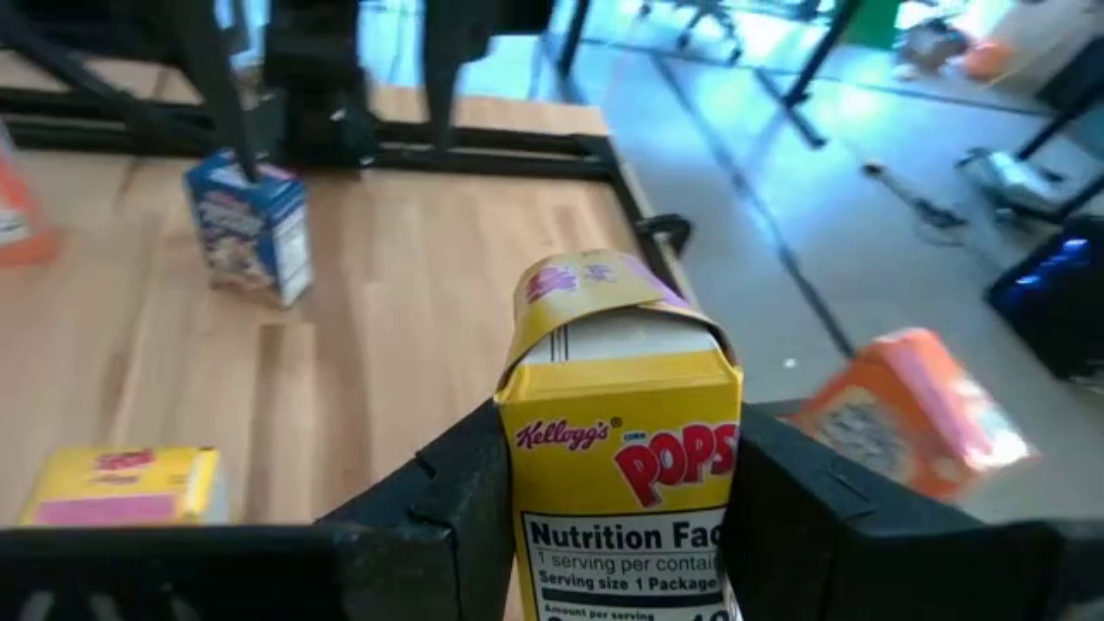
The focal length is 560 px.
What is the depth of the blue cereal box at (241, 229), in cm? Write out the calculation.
Real span ≈ 8.5 cm
Edge pixels: (199, 233), (306, 224)
Span in the image = √((306 − 199)² + (233 − 224)²) = 107 px
Distance from the camera = focal length × real span ÷ span in the image = 560 × 8.5 ÷ 107 = 44.5 cm
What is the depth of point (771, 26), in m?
3.970
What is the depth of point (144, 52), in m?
0.185
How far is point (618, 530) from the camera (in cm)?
8.4
